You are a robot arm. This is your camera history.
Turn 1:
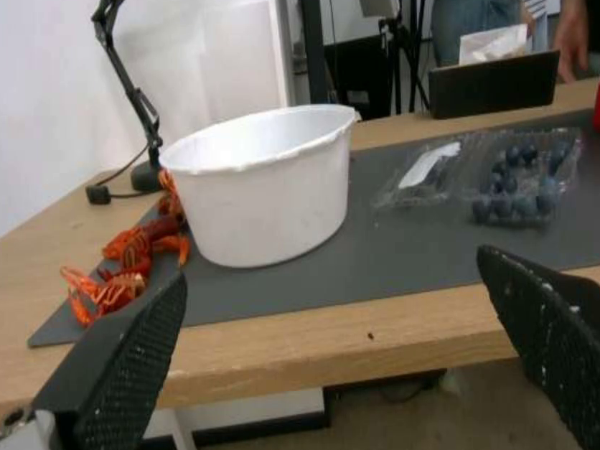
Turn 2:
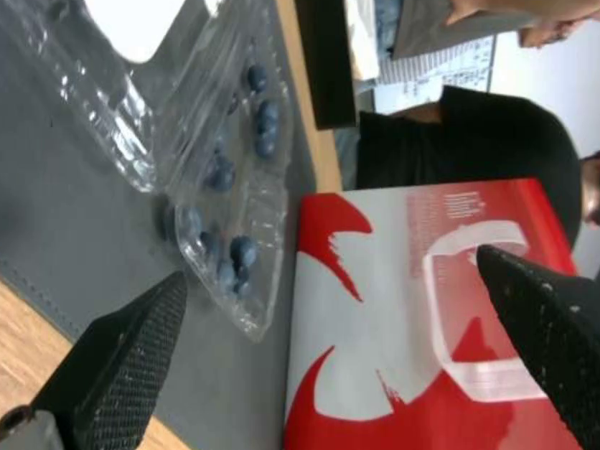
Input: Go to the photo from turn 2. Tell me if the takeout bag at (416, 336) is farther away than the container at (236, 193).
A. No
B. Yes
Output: B
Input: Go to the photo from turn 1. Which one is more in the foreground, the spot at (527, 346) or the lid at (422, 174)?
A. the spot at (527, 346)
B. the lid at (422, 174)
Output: A
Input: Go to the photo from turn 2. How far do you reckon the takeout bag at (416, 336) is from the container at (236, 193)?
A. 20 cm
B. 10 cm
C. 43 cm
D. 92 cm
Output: A
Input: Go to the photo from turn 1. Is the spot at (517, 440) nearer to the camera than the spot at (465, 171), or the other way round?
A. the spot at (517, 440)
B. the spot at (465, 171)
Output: B
